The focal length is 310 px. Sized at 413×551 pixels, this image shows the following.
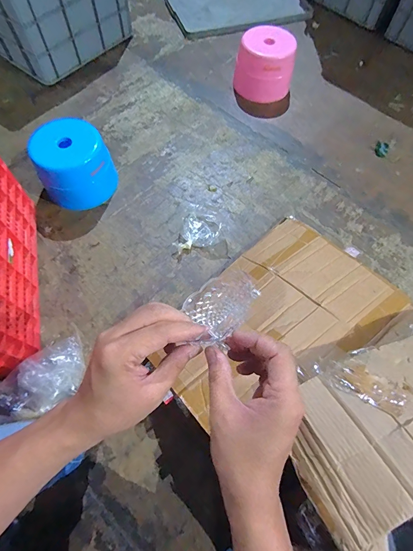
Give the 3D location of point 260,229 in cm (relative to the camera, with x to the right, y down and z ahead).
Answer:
(18.6, -16.0, 106.6)

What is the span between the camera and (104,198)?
1.089 meters

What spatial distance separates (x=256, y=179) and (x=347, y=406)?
859 millimetres

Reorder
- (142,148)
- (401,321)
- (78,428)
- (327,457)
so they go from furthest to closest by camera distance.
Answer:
(142,148) → (401,321) → (327,457) → (78,428)

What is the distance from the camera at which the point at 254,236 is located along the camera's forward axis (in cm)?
105.1

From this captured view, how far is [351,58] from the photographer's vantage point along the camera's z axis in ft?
4.823

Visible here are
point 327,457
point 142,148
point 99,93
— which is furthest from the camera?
point 99,93

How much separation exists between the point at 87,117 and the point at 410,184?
1.304 m

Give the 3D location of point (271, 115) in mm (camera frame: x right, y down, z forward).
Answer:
(280, -685, 1318)

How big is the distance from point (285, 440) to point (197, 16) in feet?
6.640

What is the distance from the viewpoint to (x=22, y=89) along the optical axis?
1346 mm

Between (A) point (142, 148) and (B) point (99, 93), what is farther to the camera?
(B) point (99, 93)

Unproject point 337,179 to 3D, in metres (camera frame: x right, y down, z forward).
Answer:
(0.494, -0.364, 1.162)

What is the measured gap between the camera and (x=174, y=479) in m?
0.754

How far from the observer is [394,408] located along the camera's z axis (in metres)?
0.516

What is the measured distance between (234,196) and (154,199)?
11.56 inches

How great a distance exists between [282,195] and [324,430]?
32.59 inches

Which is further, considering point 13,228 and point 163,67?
point 163,67

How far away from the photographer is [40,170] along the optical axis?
0.990 metres

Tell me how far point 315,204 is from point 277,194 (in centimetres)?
14.2

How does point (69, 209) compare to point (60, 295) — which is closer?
point (60, 295)

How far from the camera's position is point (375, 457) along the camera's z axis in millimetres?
478

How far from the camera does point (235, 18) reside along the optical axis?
162.2cm
